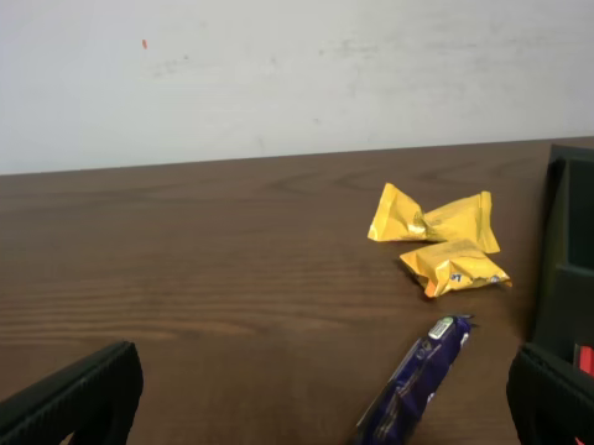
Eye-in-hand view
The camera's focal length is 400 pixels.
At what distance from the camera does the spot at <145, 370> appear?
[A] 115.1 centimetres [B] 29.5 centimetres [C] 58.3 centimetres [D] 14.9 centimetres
B
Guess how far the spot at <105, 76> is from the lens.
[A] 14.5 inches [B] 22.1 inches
B
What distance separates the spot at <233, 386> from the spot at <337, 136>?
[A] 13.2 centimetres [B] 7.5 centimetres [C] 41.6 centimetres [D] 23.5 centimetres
C
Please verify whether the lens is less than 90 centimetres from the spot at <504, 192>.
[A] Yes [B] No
A
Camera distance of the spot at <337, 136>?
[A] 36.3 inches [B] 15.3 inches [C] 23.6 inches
C
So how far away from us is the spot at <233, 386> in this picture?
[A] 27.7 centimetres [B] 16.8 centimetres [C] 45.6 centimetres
A
